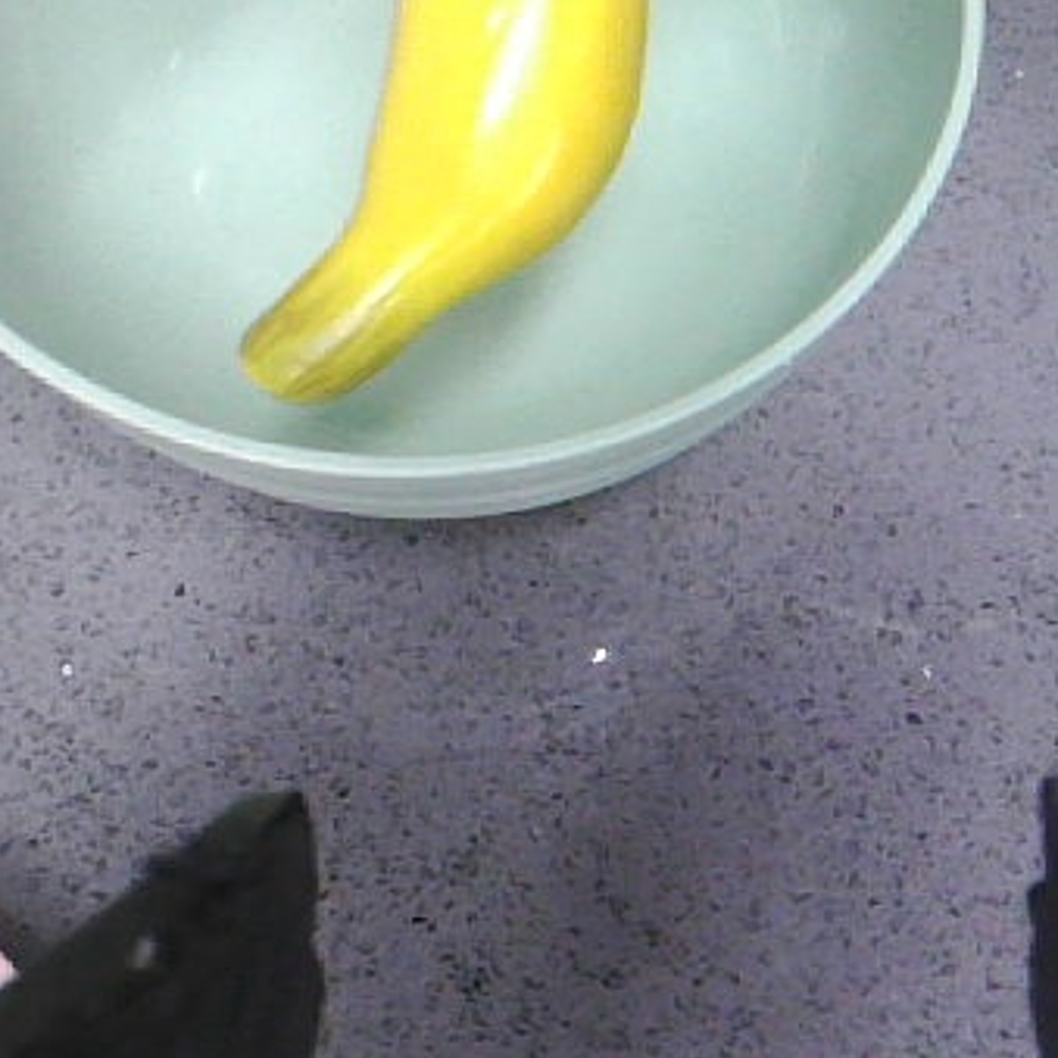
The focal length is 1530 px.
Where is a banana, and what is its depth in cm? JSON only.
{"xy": [519, 60], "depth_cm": 26.0}
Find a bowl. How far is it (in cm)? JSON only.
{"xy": [101, 54], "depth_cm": 30.3}
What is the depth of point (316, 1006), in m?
0.107
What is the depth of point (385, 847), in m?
0.304
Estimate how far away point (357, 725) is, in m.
0.311
